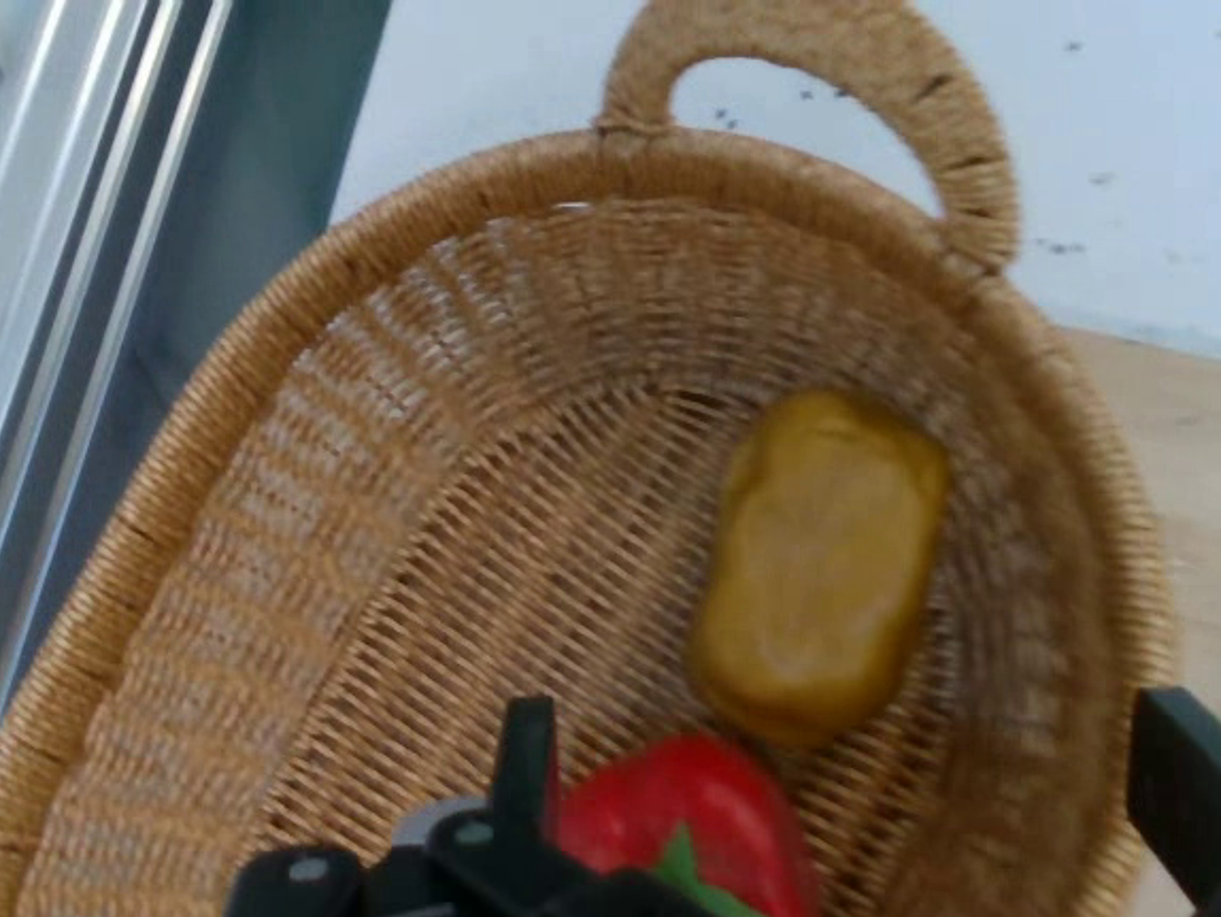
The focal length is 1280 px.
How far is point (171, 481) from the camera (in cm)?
36.1
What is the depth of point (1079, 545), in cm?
29.1
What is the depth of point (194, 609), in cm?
37.6
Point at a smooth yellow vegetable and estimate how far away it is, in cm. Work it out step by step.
Pixel: (834, 494)
Endpoints: (777, 740), (857, 400)
Size in pixels = sqrt((857 - 777)**2 + (740 - 400)**2) = 349 px
Real size ~ 8.5 cm
Distance from the camera = focal length * real size / size in pixels = 1280 * 8.5 / 349 = 31.2 cm
